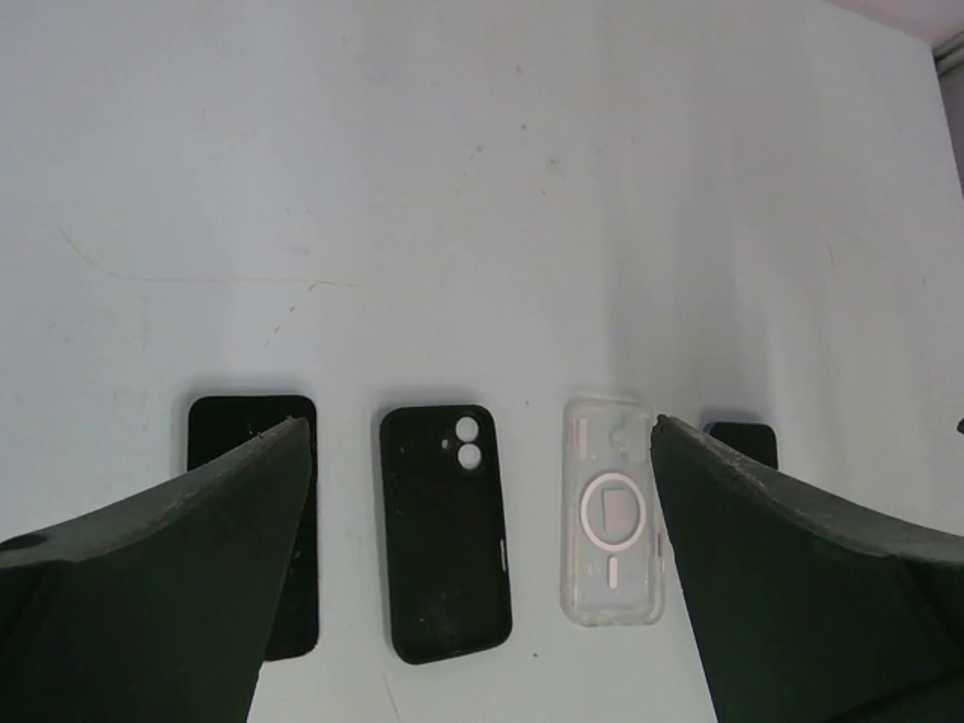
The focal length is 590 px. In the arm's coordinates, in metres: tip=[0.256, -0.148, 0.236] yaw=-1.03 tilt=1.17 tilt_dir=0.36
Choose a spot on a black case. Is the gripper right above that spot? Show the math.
Black case: pixel (445, 533)
Spot straight below the gripper: (334, 478)
Offset right in the image ≈ 0.068 m
Offset up in the image ≈ -0.033 m
Image right, in the arm's axes = (cos(yaw), sin(yaw)) = (cos(-1.03), sin(-1.03)) = (0.515, -0.857)
Image up, in the arm's axes = (-sin(yaw), cos(yaw)) = (0.857, 0.515)
Move = offset right × image right + offset up × image up = 0.068 × (0.515, -0.857) + (-0.033) × (0.857, 0.515) = (0.007, -0.075) m
New position = tip + move = (0.256, -0.148) + (0.007, -0.075) = (0.263, -0.223) m
Distance to move = √(0.007² + (-0.075)²) = 0.075 m
Lined up (within 0.02 m)? 0.075 ≥ 0.02, so no
